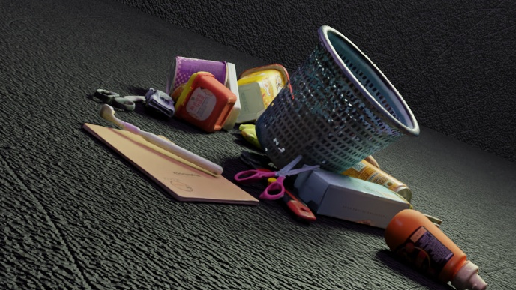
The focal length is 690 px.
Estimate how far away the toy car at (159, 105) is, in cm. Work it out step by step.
Opposite edges: (144, 96), (175, 110)
True span across the line of sight: about 5.7 cm
Span in the image = sqrt((175 - 144)^2 + (110 - 96)^2) = 34 px
Distance = focal length * true span / span in the image = 690 * 5.7 / 34 = 115.7 cm
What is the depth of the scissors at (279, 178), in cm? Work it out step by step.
Opposite edges: (234, 179), (319, 166)
True span across the line of sight: about 12.3 cm
Span in the image = sqrt((319 - 234)^2 + (179 - 166)^2) = 86 px
Distance = focal length * true span / span in the image = 690 * 12.3 / 86 = 98.7 cm
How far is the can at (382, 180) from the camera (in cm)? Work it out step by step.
Opposite edges: (345, 171), (412, 200)
True span across the line of sight: about 12.9 cm
Span in the image = sqrt((412 - 345)^2 + (200 - 171)^2) = 73 px
Distance = focal length * true span / span in the image = 690 * 12.9 / 73 = 121.9 cm
